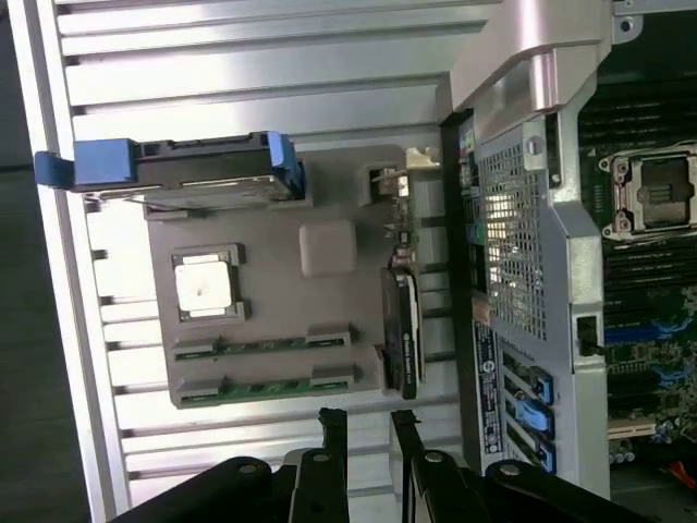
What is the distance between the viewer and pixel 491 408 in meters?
0.37

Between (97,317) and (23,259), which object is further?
(23,259)

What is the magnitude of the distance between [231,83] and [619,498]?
464mm

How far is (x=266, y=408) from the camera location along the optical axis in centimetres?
37.7

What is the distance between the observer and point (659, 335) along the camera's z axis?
35.6 cm

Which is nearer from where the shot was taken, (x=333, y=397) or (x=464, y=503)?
(x=464, y=503)

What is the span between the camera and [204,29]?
1.156 ft

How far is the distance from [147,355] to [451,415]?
27.4 cm

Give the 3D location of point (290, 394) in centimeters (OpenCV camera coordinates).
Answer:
(-4.7, 10.5, 34.9)

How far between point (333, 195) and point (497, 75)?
0.16 meters

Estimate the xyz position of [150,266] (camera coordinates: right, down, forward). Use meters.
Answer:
(-0.167, 0.000, 0.362)

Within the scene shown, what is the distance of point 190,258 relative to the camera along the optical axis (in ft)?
1.13

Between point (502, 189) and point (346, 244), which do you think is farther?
point (502, 189)

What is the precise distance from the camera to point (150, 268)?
0.36m

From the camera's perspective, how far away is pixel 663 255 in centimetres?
35.9

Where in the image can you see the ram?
(271, 387)

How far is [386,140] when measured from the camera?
363mm

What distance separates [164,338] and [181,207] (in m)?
0.12
